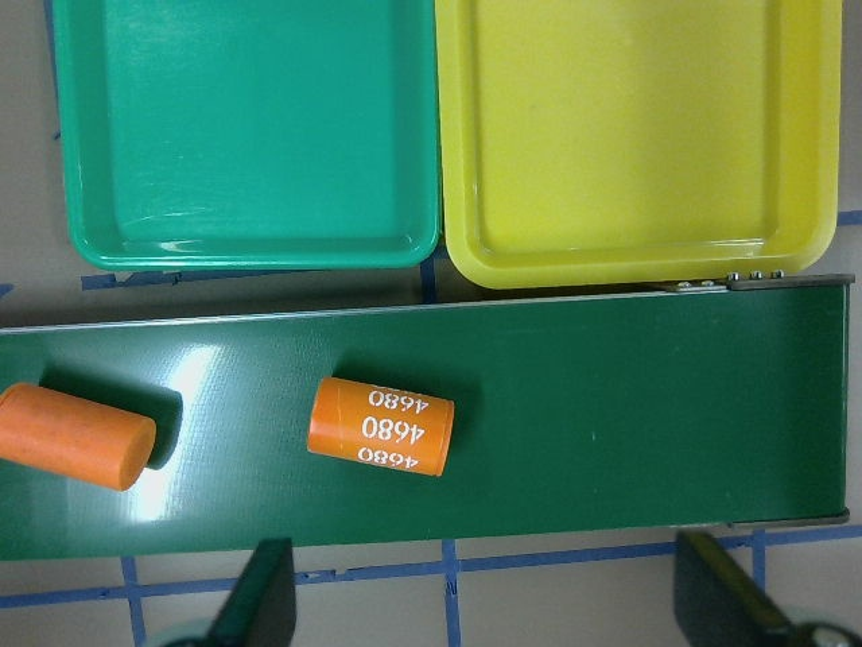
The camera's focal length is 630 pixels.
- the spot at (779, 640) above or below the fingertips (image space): below
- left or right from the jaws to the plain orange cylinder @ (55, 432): left
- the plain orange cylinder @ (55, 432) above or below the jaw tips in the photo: above
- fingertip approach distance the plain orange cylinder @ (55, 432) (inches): 8
